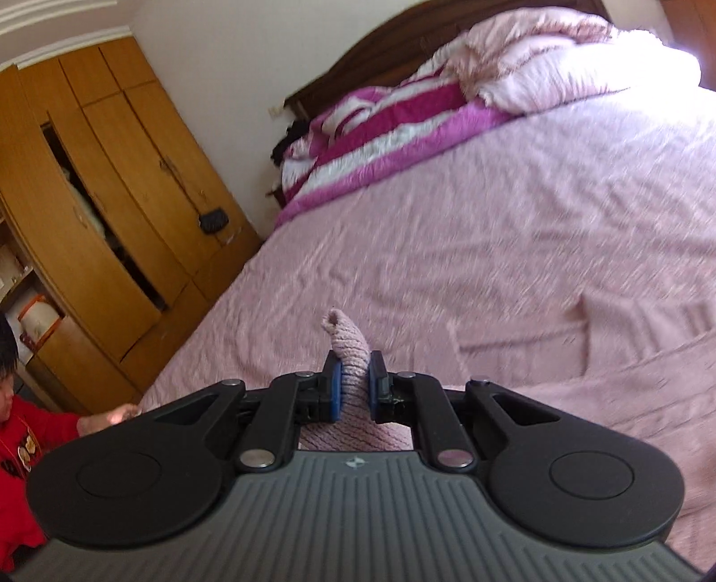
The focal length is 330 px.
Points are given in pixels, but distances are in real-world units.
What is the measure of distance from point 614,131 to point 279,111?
6.841 ft

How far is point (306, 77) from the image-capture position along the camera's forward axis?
1.888 metres

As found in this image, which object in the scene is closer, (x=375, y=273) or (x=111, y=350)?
(x=375, y=273)

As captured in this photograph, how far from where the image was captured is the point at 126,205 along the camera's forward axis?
1.770 metres

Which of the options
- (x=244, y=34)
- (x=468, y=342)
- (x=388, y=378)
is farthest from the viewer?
(x=244, y=34)

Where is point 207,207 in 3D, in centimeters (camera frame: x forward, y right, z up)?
(238.1, -115.7, 57.3)

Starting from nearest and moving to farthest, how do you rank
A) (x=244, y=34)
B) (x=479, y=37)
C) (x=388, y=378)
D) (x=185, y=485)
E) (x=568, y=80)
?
(x=185, y=485), (x=388, y=378), (x=568, y=80), (x=479, y=37), (x=244, y=34)

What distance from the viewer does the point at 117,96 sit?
1726 millimetres

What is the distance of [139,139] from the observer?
6.268 feet

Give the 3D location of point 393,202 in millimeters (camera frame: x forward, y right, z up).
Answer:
(890, 100, 214)

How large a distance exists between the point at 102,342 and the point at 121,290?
1.083 feet

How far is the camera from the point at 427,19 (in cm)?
143.2

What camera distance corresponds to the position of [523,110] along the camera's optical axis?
0.892m

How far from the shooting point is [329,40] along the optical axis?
1691 mm

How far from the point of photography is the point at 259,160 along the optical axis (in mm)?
2374

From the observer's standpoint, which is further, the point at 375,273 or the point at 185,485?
the point at 375,273

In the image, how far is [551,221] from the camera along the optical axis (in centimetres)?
43.7

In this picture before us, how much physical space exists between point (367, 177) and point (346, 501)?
1.210 metres

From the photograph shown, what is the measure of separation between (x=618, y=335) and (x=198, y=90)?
2833 millimetres

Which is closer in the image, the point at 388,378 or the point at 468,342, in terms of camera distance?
the point at 388,378

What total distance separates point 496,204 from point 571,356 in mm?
389

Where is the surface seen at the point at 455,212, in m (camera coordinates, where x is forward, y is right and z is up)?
(0.634, 0.195, 0.135)

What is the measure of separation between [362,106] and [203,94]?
1437mm
